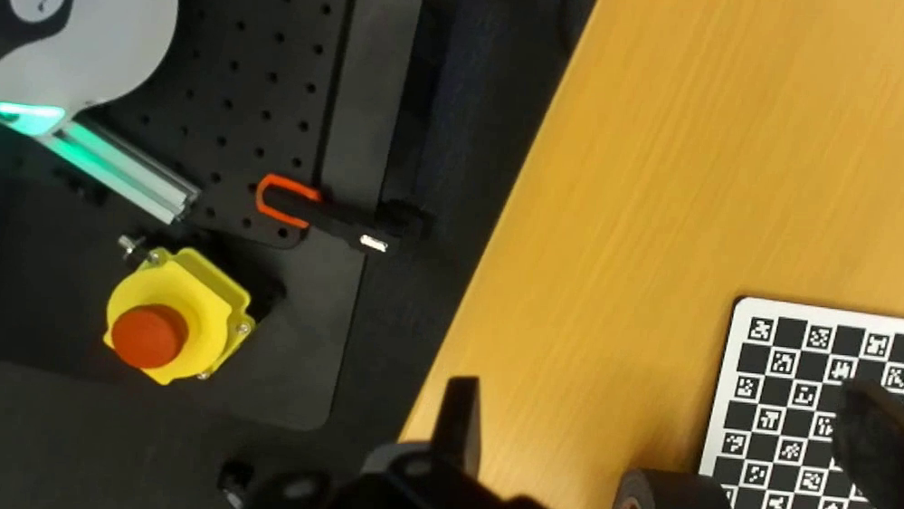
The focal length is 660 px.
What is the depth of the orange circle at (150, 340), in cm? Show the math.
Physical size ~ 3.8 cm
Edge pixels: (145, 305), (154, 368)
Apparent size = sqrt((154 - 145)**2 + (368 - 305)**2) = 64 px
Depth = focal length * physical size / apparent size = 660 * 3.8 / 64 = 39.2 cm
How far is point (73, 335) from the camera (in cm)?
46.9
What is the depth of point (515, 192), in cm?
40.0
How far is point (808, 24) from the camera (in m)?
0.379
